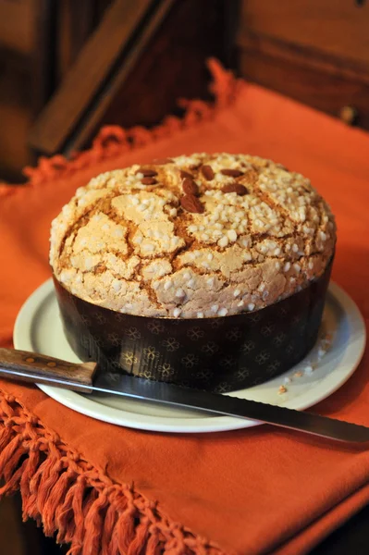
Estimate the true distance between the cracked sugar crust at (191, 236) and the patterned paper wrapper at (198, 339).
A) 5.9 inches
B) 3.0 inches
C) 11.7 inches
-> B
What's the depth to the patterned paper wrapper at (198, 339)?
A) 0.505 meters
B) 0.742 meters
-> B
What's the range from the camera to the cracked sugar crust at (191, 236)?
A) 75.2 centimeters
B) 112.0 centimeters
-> A
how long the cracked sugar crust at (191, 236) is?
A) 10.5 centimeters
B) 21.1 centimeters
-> B
